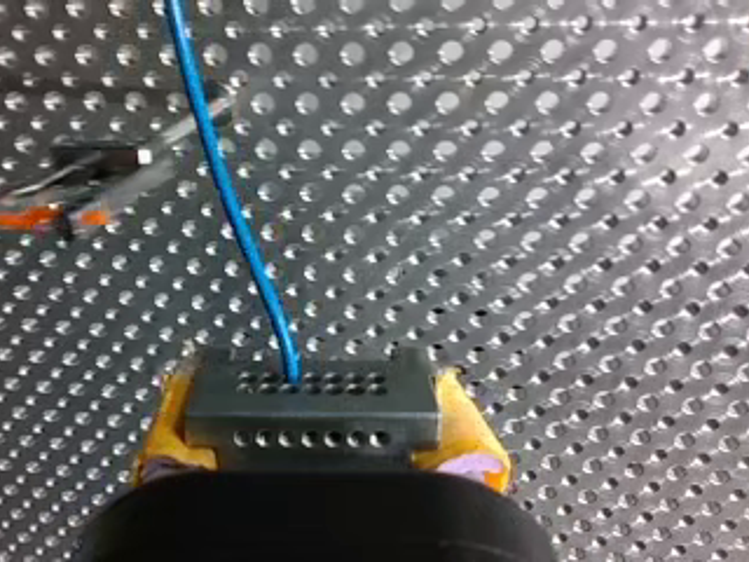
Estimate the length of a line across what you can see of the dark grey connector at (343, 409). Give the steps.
Physical size ≈ 4.1 cm
Edge pixels: (183, 408), (438, 411)
Size in the image = √((438 − 183)² + (411 − 408)²) = 255 px
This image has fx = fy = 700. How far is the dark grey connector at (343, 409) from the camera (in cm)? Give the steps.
Distance = focal length × physical size / size in the image = 700 × 4.1 / 255 = 11.3 cm
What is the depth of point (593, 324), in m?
0.328
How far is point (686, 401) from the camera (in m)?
0.336
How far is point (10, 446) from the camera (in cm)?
43.3
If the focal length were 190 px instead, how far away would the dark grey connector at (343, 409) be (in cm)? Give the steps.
Distance = focal length × physical size / size in the image = 190 × 4.1 / 255 = 3.1 cm
